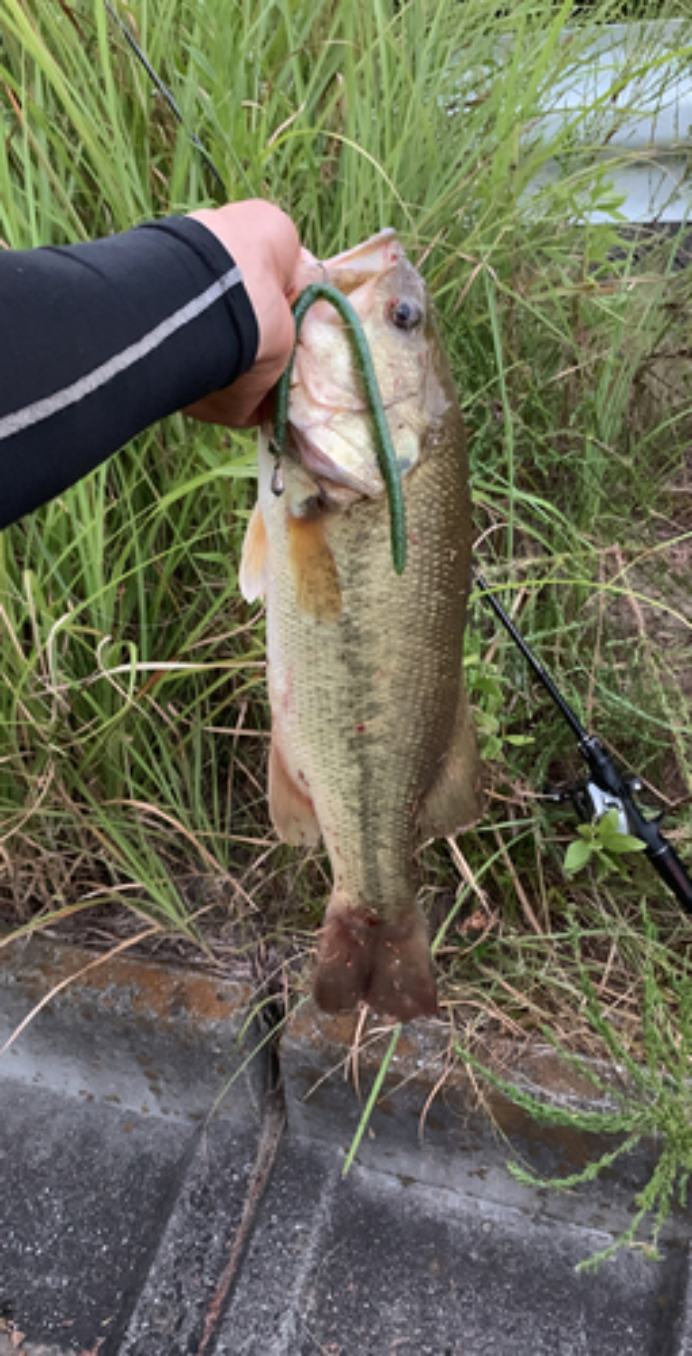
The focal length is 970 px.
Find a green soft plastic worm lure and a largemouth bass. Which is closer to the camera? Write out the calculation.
Green soft plastic worm lure: pixel (373, 410), depth ≈ 39.4 cm
Largemouth bass: pixel (367, 627), depth ≈ 46.5 cm
Compare the depths: 39.4 < 46.5
Closer to the camera: green soft plastic worm lure
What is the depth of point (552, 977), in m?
0.612
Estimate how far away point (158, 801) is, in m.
0.664
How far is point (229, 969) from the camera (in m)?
0.645
